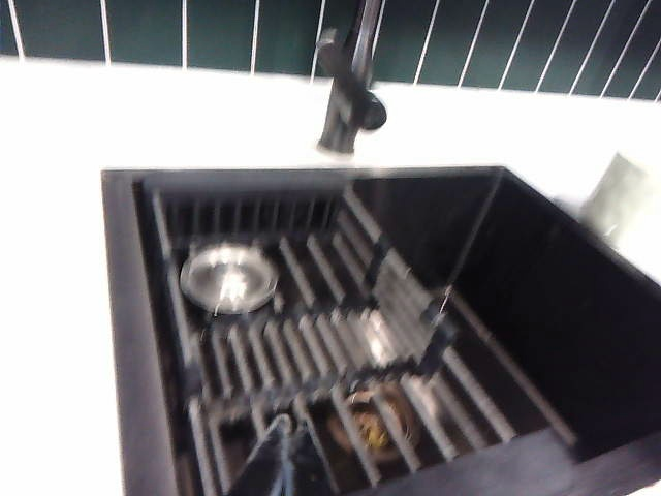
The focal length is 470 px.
How far must I translate sideways so my jaws align with the round metal strainer lid in m? Answer in JSON. Count left as positive.

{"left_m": 0.094}

Give the along-axis distance from the fingertip plane to the round metal strainer lid. [m] Answer in JSON.

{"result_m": 0.293}

